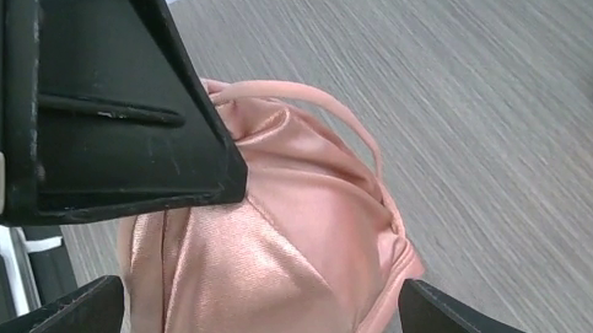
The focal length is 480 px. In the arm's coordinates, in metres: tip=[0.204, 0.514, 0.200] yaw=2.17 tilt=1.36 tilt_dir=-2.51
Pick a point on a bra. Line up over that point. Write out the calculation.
Bra: pixel (265, 310)
Going straight down, the gripper lands at: (261, 300)
Error right in the image ~ 0.001 m
Error up in the image ~ -0.002 m
Image right, in the arm's axes = (cos(yaw), sin(yaw)) = (cos(2.17), sin(2.17)) = (-0.564, 0.826)
Image up, in the arm's axes = (-sin(yaw), cos(yaw)) = (-0.826, -0.564)
Move = error right * image right + error up * image up = 0.001 * (-0.564, 0.826) + (-0.002) * (-0.826, -0.564) = (0.001, 0.002) m
Goal = tip + move = (0.204, 0.514) + (0.001, 0.002) = (0.205, 0.516) m
Distance to move = sqrt(0.001**2 + 0.002**2) = 0.002 m
Lined up to begin with (within 0.02 m)? 0.002 < 0.02, so yes
